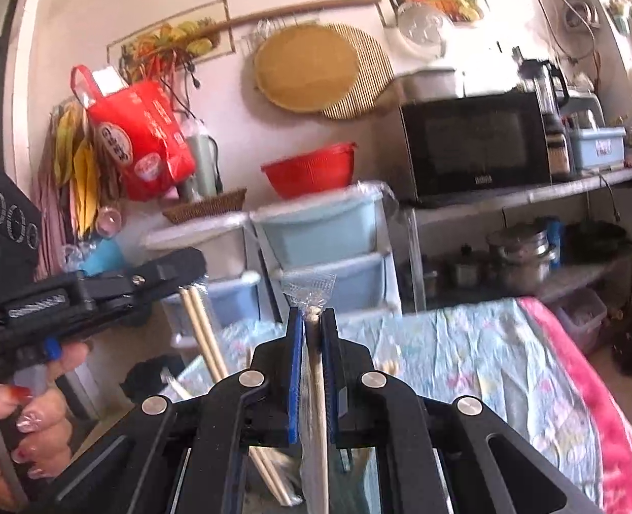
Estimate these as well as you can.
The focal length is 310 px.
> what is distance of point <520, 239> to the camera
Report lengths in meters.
Roughly 0.837m.
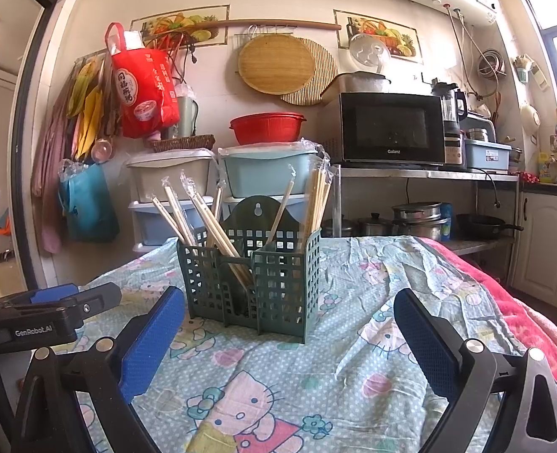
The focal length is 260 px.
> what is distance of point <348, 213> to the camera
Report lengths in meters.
Roughly 1.262m.
